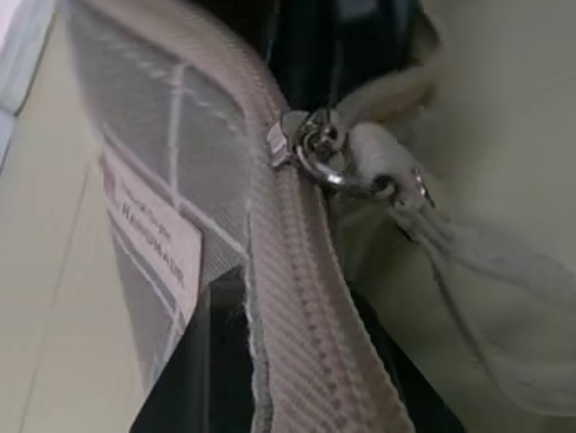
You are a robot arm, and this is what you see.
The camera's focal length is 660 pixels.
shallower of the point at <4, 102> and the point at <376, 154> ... The point at <376, 154>.
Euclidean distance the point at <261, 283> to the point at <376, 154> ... 22 millimeters.
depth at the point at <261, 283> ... 64 millimeters.
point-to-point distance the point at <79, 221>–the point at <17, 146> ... 248 millimeters.
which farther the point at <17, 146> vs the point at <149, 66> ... The point at <17, 146>.
